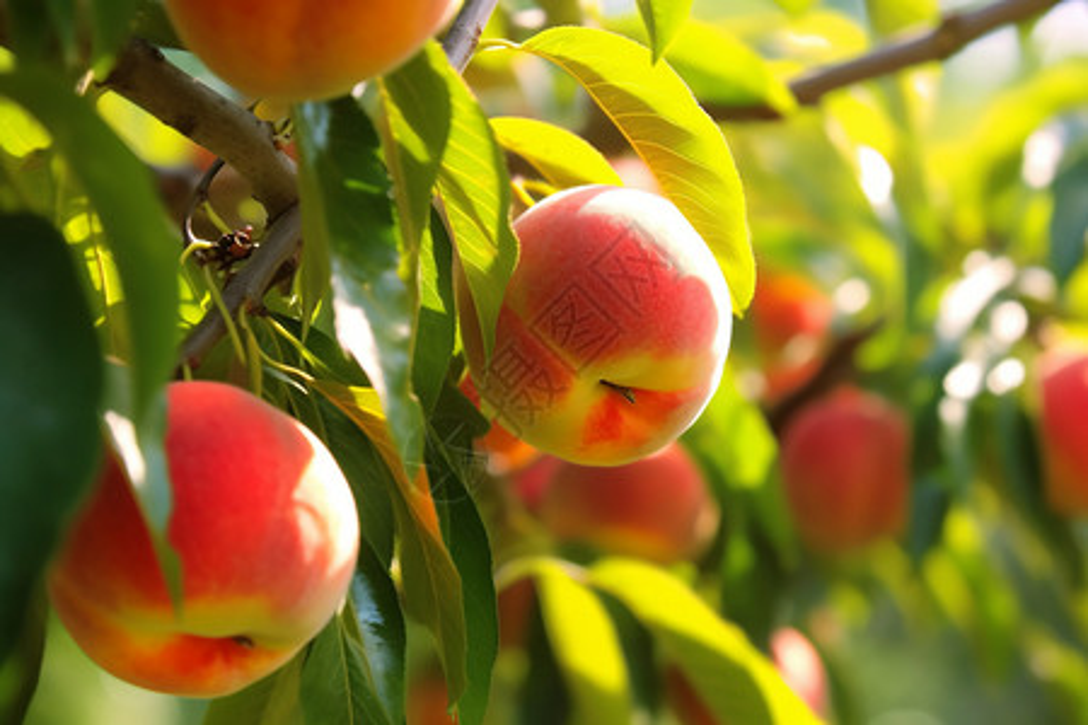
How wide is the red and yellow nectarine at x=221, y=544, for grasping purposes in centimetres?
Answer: 6.4
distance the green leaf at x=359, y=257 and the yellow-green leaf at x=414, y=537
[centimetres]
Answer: 9.9
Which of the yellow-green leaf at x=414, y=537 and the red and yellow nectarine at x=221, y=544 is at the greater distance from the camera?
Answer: yellow-green leaf
